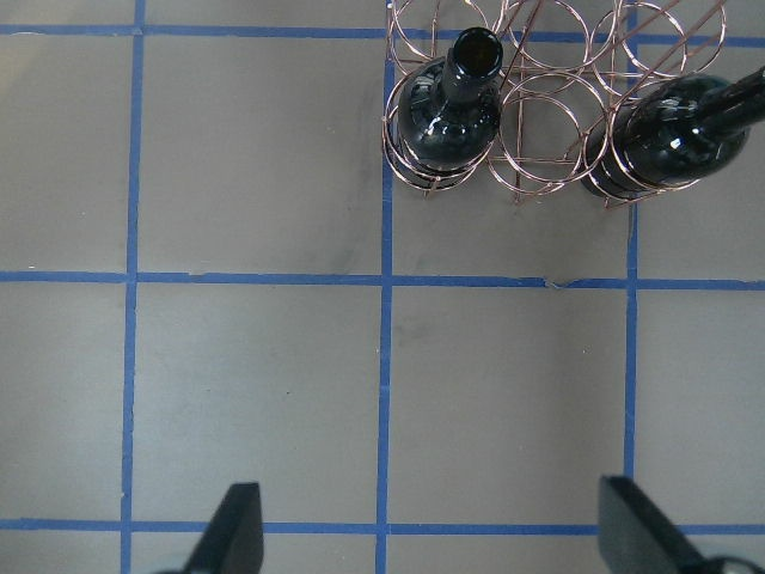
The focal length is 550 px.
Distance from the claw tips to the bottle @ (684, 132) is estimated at 31.1 cm.
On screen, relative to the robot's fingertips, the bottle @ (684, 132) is higher.
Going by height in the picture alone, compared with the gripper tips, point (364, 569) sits lower.
